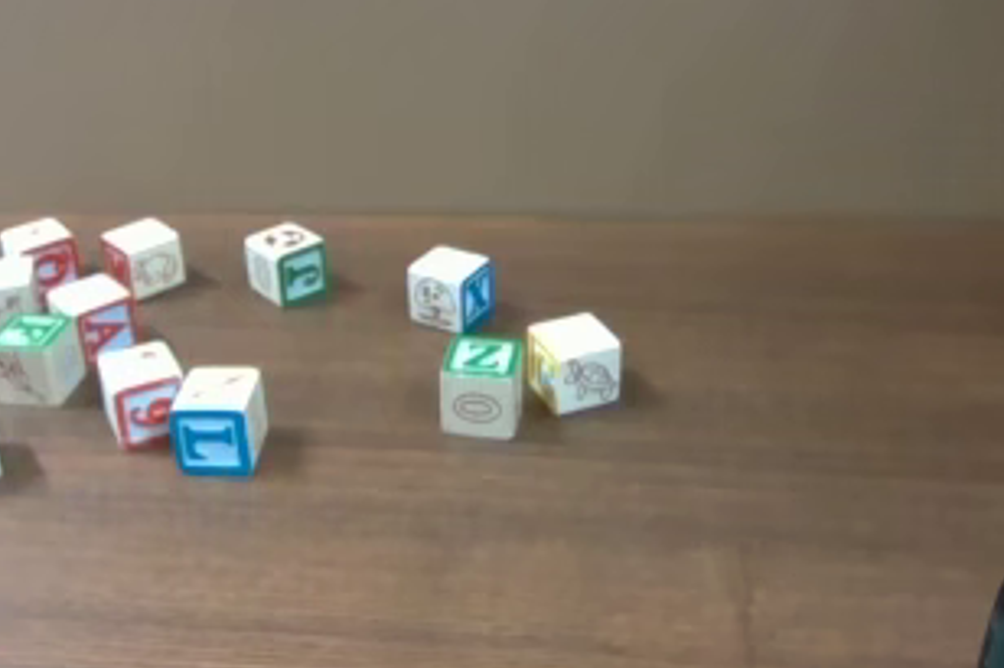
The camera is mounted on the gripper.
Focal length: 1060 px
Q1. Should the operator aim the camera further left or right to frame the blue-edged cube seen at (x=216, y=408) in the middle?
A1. left

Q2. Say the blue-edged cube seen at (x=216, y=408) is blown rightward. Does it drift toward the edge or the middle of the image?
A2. the middle

